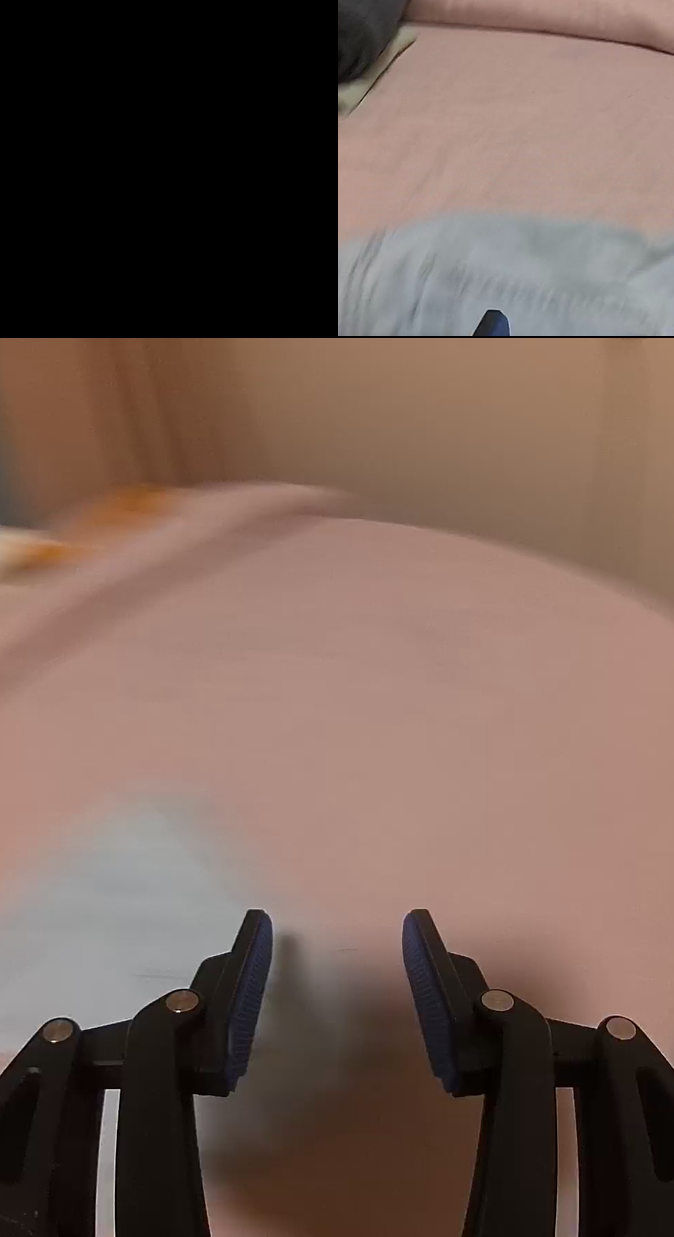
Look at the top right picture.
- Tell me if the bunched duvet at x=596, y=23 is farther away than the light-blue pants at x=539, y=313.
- Yes
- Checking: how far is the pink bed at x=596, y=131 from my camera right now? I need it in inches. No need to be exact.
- About 11 in.
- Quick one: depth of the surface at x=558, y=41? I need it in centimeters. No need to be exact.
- The depth is 44 cm.
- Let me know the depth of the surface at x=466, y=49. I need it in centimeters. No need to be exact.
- Estimated at 40 cm.
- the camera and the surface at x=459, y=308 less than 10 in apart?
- Yes
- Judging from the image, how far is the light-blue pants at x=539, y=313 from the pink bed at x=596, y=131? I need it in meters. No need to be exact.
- It comes to 0.18 m.
